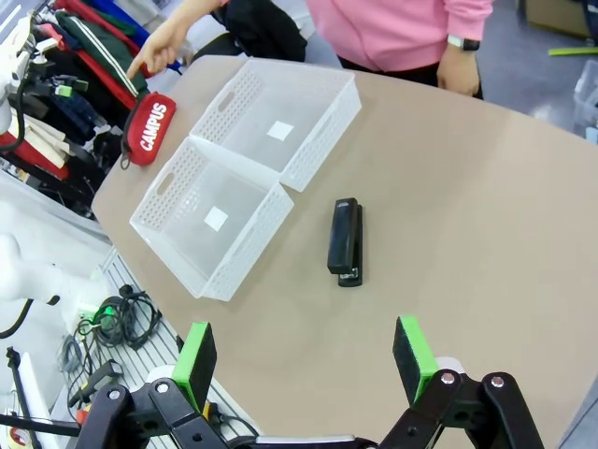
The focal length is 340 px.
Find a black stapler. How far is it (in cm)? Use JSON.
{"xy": [346, 241], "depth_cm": 42.2}
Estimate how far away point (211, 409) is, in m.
0.594
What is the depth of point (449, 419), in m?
0.089
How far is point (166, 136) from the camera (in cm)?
84.5
